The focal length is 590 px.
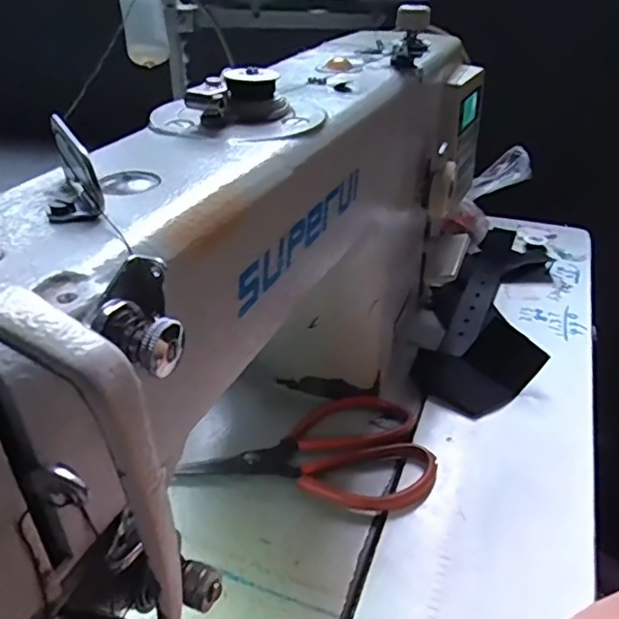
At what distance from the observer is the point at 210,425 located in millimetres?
403

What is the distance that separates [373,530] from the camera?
1.119 ft

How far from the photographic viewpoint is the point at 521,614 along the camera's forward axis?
0.964 ft

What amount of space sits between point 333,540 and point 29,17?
83.4 centimetres

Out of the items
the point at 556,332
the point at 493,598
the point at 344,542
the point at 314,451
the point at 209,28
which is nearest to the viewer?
the point at 493,598

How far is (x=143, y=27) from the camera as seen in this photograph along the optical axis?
614mm

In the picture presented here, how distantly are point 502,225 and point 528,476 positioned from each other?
0.38 m

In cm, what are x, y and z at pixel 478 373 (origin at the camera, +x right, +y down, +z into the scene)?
(12.7, 4.8, 44.9)

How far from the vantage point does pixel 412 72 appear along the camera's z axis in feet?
1.19

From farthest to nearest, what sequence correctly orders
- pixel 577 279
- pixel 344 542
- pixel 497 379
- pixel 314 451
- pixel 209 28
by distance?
pixel 209 28
pixel 577 279
pixel 497 379
pixel 314 451
pixel 344 542

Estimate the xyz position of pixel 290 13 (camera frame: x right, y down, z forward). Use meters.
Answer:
(-0.021, -0.325, 0.642)

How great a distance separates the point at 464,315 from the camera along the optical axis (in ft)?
1.70

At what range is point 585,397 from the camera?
0.42 meters

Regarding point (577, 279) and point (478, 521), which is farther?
point (577, 279)

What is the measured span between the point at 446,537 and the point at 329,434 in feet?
0.32

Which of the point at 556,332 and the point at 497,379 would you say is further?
the point at 556,332

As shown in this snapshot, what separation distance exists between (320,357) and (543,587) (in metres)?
0.19

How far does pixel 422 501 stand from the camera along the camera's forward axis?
0.36m

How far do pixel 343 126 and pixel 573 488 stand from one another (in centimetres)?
24.9

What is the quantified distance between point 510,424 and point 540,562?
0.11m

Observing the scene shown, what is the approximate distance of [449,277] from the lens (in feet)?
1.43

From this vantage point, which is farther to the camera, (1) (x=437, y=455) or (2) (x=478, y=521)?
(1) (x=437, y=455)

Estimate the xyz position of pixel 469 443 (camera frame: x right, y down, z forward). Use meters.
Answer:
(0.107, 0.089, 0.398)
